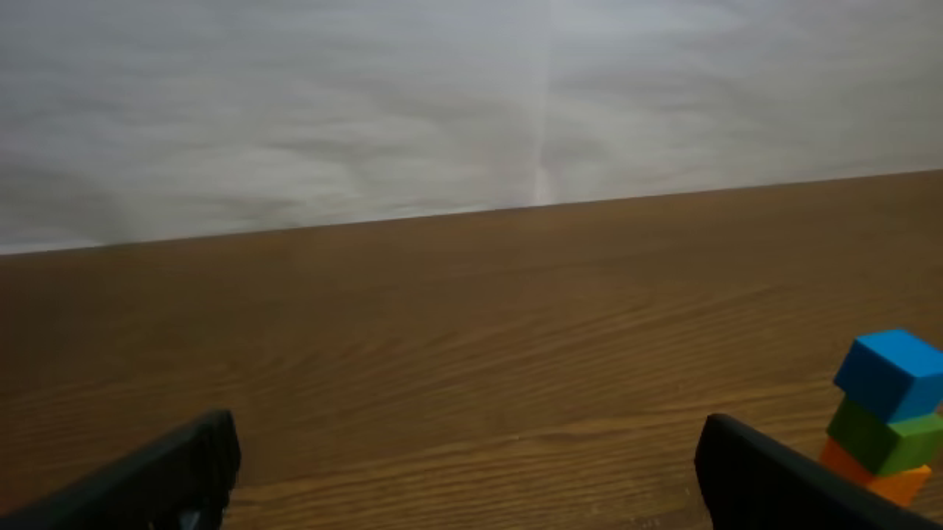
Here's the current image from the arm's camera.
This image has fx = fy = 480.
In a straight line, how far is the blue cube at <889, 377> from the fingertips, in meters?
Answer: 0.214 m
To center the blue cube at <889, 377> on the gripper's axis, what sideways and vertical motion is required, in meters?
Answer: right by 0.178 m / down by 0.060 m
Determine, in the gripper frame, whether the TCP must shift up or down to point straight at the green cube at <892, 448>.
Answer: down
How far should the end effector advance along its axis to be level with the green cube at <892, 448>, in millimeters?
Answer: 90 mm
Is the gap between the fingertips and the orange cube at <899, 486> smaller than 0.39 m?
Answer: yes
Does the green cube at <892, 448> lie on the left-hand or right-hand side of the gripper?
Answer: right
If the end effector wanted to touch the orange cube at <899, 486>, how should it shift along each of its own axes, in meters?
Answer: right by 0.197 m / down by 0.115 m / forward by 0.093 m
